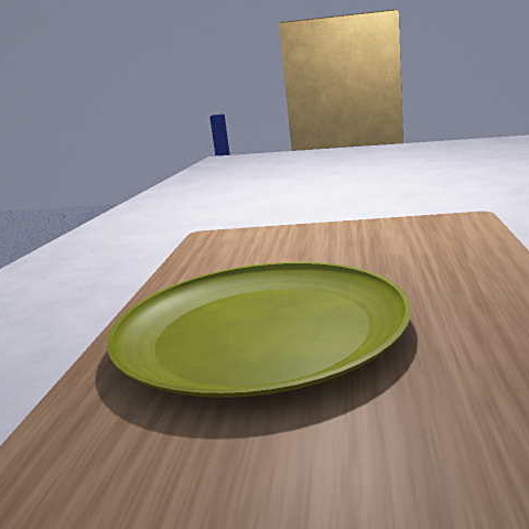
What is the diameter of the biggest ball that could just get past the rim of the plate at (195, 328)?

Around 23cm.

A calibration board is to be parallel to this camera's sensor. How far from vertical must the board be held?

Around 19 deg.

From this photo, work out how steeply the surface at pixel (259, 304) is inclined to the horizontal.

Around 0 deg.

